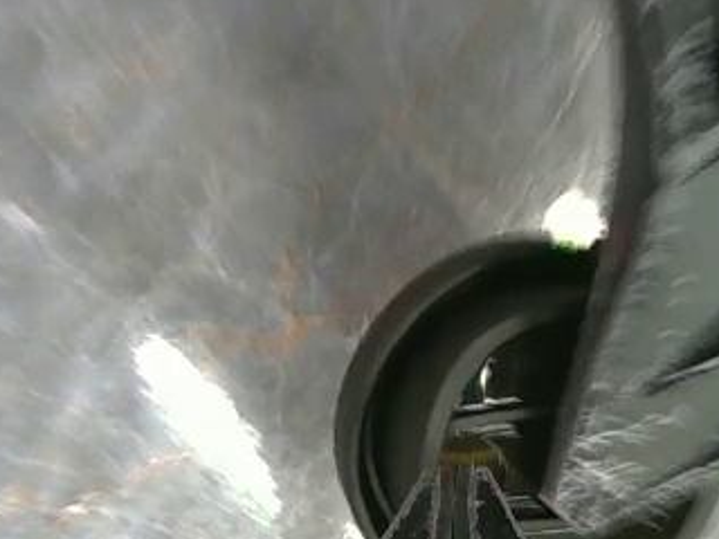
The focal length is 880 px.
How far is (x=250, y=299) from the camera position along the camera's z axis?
0.270m

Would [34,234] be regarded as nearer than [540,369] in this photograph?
No

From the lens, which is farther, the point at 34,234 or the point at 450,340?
the point at 34,234

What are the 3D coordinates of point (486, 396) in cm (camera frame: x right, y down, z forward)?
(2.6, 2.6, 17.5)

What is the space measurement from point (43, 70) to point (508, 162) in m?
0.133

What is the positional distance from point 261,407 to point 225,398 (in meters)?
0.011

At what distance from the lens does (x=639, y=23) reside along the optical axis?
4.56 inches

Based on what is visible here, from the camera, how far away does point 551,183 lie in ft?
0.895

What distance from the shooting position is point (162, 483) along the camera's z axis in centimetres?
27.5

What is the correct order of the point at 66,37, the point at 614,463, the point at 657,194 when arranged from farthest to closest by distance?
the point at 66,37 > the point at 614,463 > the point at 657,194

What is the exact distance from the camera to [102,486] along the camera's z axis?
27.4 centimetres

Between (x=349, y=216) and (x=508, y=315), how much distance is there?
10.9 centimetres

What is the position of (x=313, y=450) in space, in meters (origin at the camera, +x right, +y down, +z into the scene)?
(-0.014, 0.057, 0.277)

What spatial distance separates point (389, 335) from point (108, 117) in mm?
123

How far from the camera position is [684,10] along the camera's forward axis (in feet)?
0.360

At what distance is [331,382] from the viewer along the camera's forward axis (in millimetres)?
275

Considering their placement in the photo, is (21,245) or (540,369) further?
(21,245)

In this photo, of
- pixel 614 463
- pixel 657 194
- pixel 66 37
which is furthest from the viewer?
pixel 66 37

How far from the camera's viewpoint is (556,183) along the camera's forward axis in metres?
0.273

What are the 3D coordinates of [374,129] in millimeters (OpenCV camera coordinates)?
(5, -41, 267)

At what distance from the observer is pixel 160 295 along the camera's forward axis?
0.880 feet

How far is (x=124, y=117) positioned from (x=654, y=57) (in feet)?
0.591
